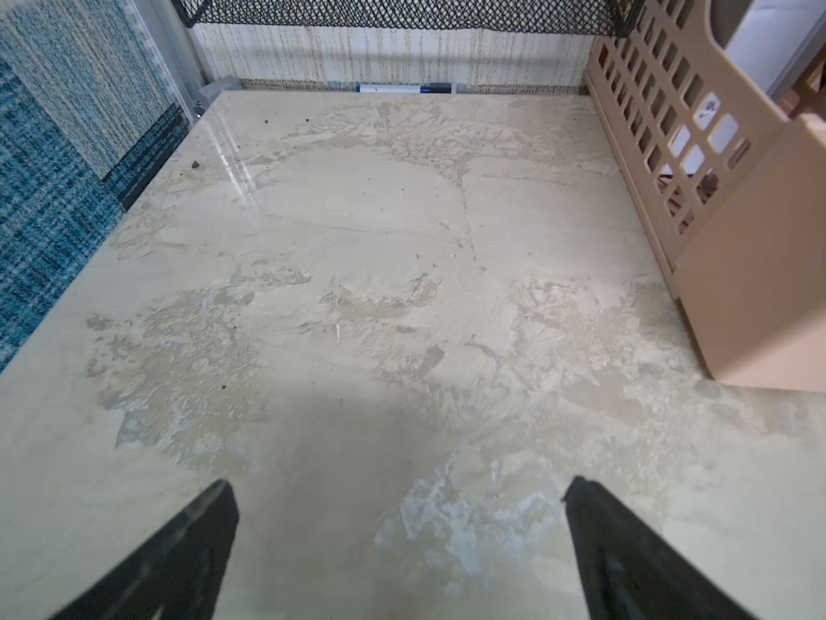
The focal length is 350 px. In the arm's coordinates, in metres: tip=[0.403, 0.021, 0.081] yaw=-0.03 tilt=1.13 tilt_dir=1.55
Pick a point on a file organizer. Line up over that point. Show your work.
File organizer: at (788, 269)
Where the gripper would land: (418, 532)
Gap right in the picture ~ 0.149 m
Gap up in the picture ~ 0.075 m
Picture right, in the arm's axes = (cos(yaw), sin(yaw)) = (cos(-0.03), sin(-0.03)) = (1.000, -0.030)
Picture up, in the arm's axes = (-sin(yaw), cos(yaw)) = (0.030, 1.000)
Move = gap right * picture right + gap up * picture up = 0.149 * (1.000, -0.030) + 0.075 * (0.030, 1.000) = (0.151, 0.071) m
New position = tip + move = (0.403, 0.021) + (0.151, 0.071) = (0.554, 0.092) m
Length of the move = sqrt(0.151**2 + 0.071**2) = 0.167 m
Lined up already (within 0.02 m)? 0.167 >= 0.02, so no
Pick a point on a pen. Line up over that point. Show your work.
Pen: at (406, 89)
Where the gripper would land: (418, 532)
Gap right in the picture ~ -0.010 m
Gap up in the picture ~ 0.383 m
Picture right, in the arm's axes = (cos(yaw), sin(yaw)) = (cos(-0.03), sin(-0.03)) = (1.000, -0.030)
Picture up, in the arm's axes = (-sin(yaw), cos(yaw)) = (0.030, 1.000)
Move = gap right * picture right + gap up * picture up = -0.010 * (1.000, -0.030) + 0.383 * (0.030, 1.000) = (0.001, 0.383) m
New position = tip + move = (0.403, 0.021) + (0.001, 0.383) = (0.404, 0.404) m
Length of the move = sqrt(0.001**2 + 0.383**2) = 0.383 m
Lined up already (within 0.02 m)? 0.383 >= 0.02, so no
